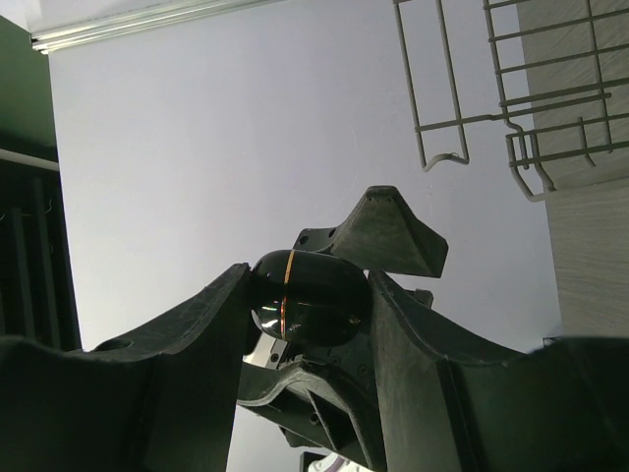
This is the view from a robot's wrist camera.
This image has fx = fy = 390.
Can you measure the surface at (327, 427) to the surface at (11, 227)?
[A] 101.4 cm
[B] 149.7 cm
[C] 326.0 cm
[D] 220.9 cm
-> [D] 220.9 cm
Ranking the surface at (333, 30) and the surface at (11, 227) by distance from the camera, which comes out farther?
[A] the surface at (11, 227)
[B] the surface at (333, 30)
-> [A] the surface at (11, 227)
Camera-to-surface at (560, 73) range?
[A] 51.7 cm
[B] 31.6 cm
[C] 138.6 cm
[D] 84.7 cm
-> [A] 51.7 cm
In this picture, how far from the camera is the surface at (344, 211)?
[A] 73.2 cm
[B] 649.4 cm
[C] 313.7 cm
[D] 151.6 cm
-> [A] 73.2 cm
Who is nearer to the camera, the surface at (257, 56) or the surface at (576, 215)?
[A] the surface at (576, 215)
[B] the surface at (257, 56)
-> [A] the surface at (576, 215)
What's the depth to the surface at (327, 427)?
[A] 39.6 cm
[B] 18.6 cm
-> [B] 18.6 cm
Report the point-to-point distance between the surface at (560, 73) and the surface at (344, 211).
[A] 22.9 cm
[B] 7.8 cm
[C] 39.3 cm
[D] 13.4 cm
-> [C] 39.3 cm
